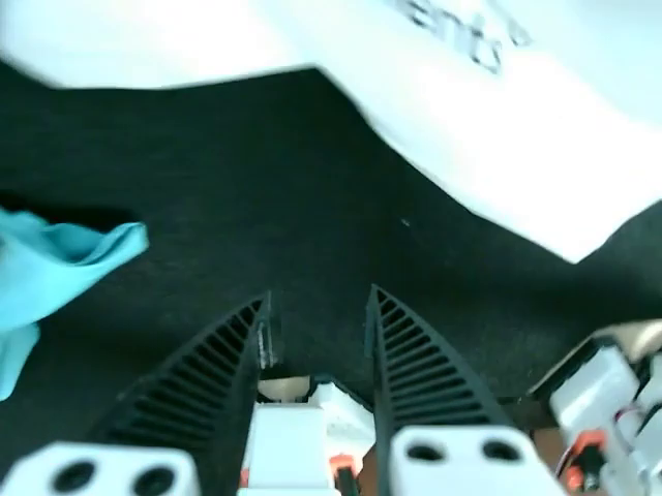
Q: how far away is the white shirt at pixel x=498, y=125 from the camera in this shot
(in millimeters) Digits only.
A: 183
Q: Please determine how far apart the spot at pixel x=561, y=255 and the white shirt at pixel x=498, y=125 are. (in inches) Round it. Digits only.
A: 3
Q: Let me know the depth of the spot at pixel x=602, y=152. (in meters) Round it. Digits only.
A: 0.19
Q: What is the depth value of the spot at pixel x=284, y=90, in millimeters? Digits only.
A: 177
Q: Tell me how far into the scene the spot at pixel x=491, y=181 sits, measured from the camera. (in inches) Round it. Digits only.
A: 8
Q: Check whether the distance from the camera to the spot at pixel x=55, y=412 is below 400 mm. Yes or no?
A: Yes.
